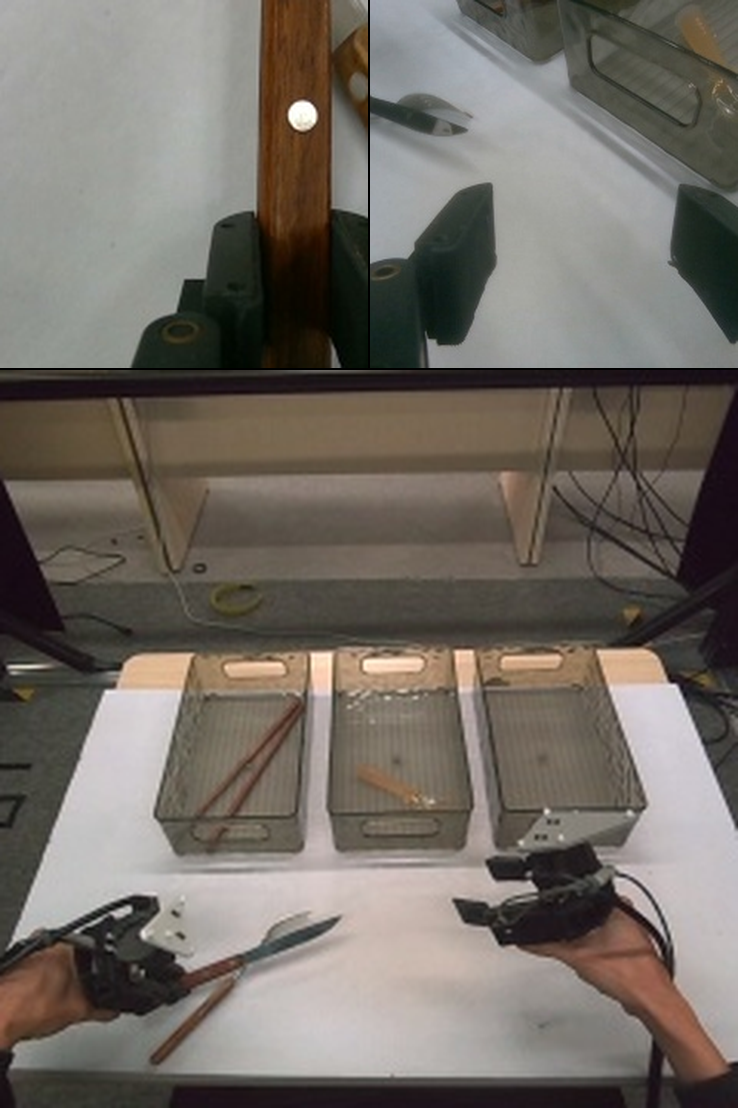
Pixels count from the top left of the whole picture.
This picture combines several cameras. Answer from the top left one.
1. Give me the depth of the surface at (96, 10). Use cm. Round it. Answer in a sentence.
The distance between the lens and the surface at (96, 10) is 13 cm.
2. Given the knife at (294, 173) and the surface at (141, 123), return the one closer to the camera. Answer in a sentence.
Looking at the knife at (294, 173) and the surface at (141, 123), what sits nearer the lens is the knife at (294, 173).
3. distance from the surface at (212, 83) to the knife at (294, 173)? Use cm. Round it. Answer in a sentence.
The estimated distance from the knife at (294, 173) to the surface at (212, 83) is 5 cm.
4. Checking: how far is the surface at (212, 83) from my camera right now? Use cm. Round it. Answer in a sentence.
The surface at (212, 83) has a depth from the camera of 12 cm.
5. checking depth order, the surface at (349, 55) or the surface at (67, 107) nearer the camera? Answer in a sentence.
When the surface at (349, 55) and the surface at (67, 107) are compared by distance to the camera, the closer is the surface at (349, 55).
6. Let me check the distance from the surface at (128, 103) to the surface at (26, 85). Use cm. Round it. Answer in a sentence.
The distance of the surface at (128, 103) from the surface at (26, 85) is about 3 cm.
